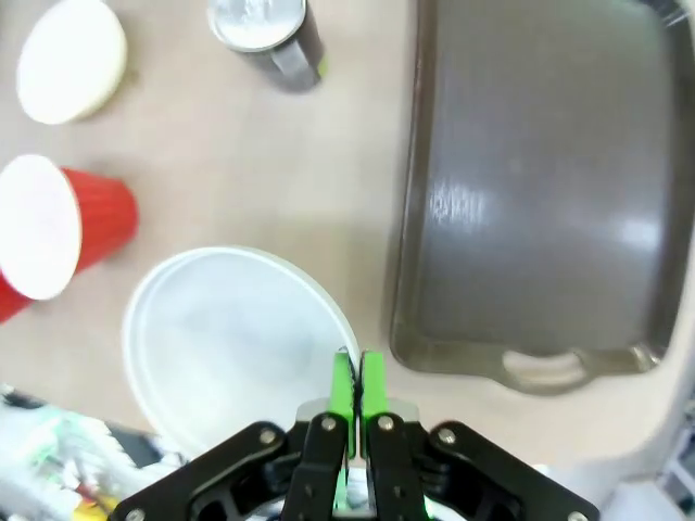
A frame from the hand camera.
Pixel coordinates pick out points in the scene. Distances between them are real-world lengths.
point-to-point distance the spot at (365, 154)–the spot at (591, 28) = 0.238 meters.
range to the spot at (592, 350) = 0.320 meters.
line length the spot at (364, 249) to the spot at (597, 142) = 0.221 meters.
